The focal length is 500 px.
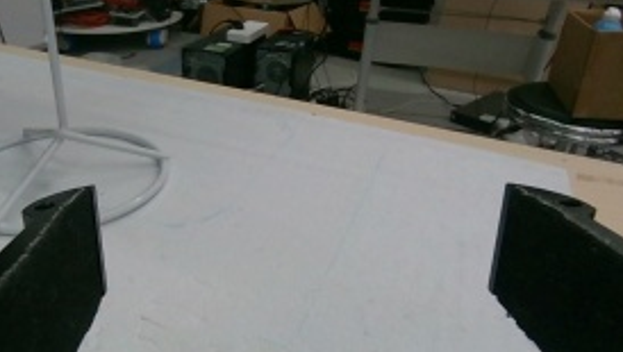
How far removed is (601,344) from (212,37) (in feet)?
5.870

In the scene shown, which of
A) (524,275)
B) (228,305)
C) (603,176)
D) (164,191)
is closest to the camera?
(524,275)

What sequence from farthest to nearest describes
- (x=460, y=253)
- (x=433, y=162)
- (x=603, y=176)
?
(x=603, y=176) > (x=433, y=162) > (x=460, y=253)

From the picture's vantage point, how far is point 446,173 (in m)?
0.361

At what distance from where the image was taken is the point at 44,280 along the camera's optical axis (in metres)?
0.070

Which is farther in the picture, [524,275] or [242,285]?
[242,285]

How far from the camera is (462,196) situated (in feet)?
1.099

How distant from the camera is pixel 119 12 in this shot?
2731 millimetres

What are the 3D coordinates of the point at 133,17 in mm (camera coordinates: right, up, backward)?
(-1026, 917, -2756)

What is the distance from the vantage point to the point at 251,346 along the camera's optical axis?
204mm

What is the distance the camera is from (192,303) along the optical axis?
0.222 metres

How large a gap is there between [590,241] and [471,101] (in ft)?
7.803

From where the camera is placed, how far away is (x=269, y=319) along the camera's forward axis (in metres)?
0.219

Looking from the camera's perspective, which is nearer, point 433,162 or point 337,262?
point 337,262

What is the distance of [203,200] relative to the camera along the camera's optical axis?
29.7 centimetres

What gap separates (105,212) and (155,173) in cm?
5.8

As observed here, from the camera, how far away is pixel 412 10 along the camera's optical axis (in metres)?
2.654

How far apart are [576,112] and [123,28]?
231.9cm

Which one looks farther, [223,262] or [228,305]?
[223,262]

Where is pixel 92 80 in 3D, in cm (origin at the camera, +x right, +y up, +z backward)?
(-21.7, 9.5, -46.7)

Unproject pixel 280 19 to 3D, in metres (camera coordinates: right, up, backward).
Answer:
(-0.163, 0.800, -2.550)

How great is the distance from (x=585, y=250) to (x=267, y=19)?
2631mm

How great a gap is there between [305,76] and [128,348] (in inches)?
72.28
